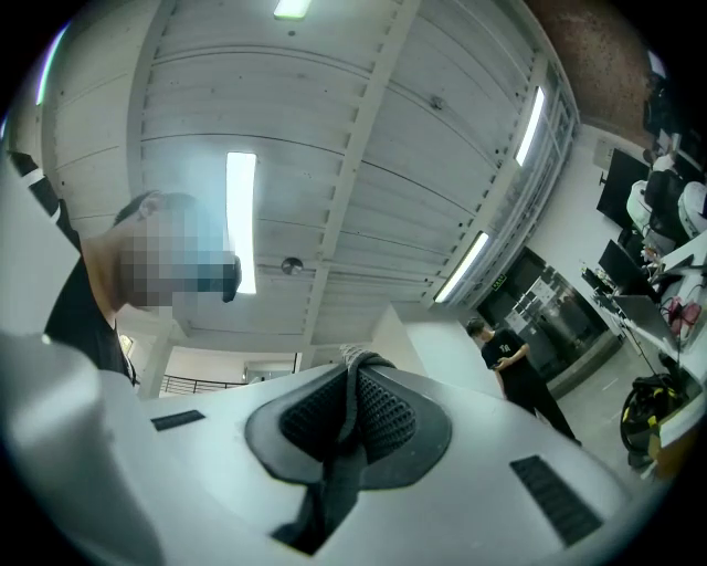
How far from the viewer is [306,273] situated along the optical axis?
6.762ft

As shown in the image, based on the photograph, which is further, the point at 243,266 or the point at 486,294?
the point at 486,294

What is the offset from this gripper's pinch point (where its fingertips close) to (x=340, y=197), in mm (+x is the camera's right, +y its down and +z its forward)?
(-93, -836, 1315)

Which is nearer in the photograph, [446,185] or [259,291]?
[446,185]

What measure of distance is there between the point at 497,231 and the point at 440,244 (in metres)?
1.367

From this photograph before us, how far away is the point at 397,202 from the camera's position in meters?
1.733

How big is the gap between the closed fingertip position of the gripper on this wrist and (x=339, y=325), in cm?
296.8

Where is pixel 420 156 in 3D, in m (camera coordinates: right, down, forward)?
(0.720, -1.330, 1.428)

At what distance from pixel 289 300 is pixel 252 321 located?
78.3 centimetres

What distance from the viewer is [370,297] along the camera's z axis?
2684 mm

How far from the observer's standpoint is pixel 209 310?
6.648ft

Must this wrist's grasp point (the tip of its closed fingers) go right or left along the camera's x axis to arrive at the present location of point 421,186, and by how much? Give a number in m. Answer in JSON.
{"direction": "right", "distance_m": 0.800}

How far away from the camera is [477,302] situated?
12.028 ft

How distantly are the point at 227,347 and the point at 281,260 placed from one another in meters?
1.899

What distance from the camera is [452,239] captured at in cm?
229.6

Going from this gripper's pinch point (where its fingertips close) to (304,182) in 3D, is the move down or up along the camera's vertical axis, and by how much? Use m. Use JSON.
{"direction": "up", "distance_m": 0.984}

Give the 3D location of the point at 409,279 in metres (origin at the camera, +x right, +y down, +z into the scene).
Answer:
(0.938, -0.061, 2.628)

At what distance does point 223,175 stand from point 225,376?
912.8 centimetres

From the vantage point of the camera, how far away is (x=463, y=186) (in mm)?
1742

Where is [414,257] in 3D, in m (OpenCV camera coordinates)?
(0.925, -0.380, 2.336)

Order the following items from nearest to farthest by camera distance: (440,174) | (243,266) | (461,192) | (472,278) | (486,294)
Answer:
(243,266)
(440,174)
(461,192)
(472,278)
(486,294)

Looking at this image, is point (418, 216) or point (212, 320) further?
point (212, 320)

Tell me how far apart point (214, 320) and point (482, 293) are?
536.9 cm

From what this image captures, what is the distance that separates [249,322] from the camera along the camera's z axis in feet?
7.813

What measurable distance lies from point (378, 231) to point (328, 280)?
35.83 inches

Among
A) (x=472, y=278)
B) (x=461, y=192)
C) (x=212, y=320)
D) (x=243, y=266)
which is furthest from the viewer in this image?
(x=472, y=278)

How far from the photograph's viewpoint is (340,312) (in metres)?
2.741
